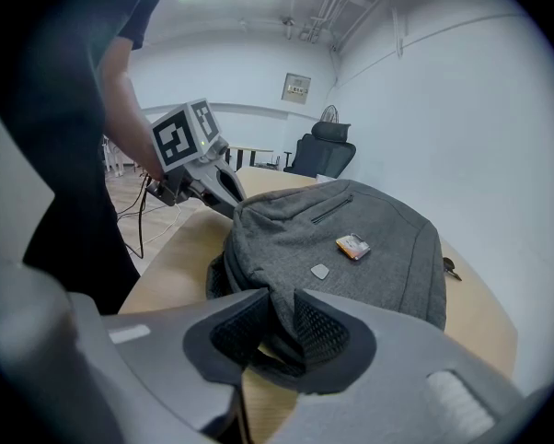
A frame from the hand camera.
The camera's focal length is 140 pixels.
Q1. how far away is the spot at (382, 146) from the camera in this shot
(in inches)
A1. Its depth is about 35.6in.

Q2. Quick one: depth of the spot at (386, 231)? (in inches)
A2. 7.8in or so.

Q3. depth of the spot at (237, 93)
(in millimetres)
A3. Somewhere near 1934mm.

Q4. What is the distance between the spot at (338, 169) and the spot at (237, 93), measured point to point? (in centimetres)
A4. roughly 249.9cm

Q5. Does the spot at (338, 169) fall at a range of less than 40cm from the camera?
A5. No.

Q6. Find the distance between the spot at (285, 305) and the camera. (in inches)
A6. About 4.1in.

